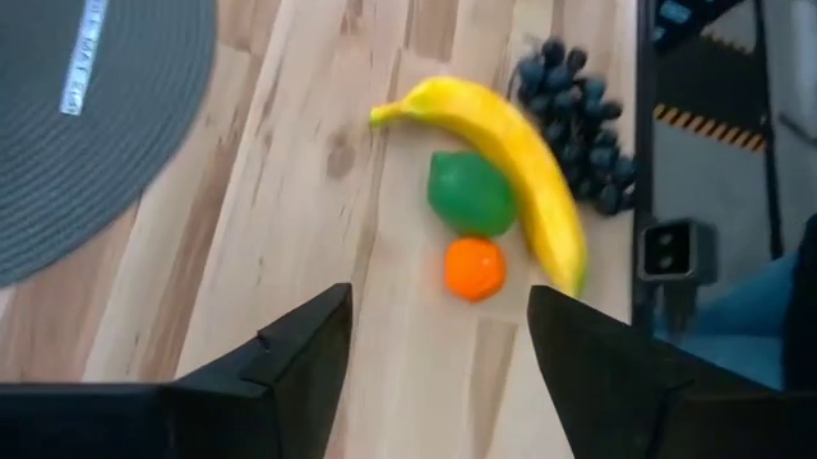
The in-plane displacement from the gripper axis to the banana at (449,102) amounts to 1.6 cm to the right and 4.3 cm up.
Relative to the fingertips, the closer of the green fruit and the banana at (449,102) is the green fruit.
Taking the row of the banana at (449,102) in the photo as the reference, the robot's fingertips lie below it.
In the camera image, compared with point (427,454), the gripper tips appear higher.
